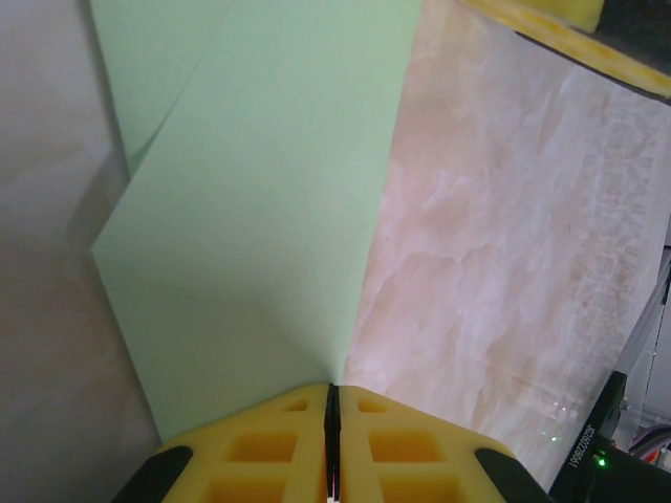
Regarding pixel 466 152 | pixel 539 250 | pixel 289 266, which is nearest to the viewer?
pixel 289 266

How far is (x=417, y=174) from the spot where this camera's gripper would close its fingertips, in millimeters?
59

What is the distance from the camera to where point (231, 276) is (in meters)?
0.07

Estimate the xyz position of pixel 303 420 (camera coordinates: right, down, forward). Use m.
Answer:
(-0.004, 0.029, 0.073)

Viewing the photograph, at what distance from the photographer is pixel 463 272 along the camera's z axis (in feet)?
0.43

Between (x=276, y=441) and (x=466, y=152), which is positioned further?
(x=466, y=152)

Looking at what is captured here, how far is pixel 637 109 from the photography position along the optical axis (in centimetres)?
23.4

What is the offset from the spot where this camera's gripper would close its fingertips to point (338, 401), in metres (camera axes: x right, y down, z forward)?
(0.001, -0.005, -0.013)

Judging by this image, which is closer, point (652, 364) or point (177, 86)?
point (177, 86)

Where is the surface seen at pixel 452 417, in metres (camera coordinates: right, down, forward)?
(0.045, 0.059, 0.148)

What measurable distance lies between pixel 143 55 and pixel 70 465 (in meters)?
0.06

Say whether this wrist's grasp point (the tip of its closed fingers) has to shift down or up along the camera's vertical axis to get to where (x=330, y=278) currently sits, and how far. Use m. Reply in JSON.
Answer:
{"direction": "up", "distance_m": 0.029}

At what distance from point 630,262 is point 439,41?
31.1cm

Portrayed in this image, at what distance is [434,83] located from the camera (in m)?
0.10

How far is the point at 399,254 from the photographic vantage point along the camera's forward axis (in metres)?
0.10

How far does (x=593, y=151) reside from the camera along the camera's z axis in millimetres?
196

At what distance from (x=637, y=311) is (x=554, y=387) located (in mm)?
233

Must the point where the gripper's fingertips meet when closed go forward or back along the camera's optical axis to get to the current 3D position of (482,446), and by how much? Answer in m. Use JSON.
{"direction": "back", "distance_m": 0.030}

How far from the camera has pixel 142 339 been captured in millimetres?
63

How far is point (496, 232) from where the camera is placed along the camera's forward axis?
0.14m

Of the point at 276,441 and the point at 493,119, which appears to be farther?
the point at 493,119

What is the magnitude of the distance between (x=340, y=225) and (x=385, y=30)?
4.1 centimetres

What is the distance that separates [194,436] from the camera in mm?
68

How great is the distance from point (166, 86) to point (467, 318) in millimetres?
116

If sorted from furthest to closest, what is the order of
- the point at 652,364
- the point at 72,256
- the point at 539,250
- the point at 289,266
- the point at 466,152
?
1. the point at 652,364
2. the point at 539,250
3. the point at 466,152
4. the point at 289,266
5. the point at 72,256

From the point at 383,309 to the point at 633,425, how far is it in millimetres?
634

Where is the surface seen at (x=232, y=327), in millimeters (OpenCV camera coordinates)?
(-17, 13, 74)
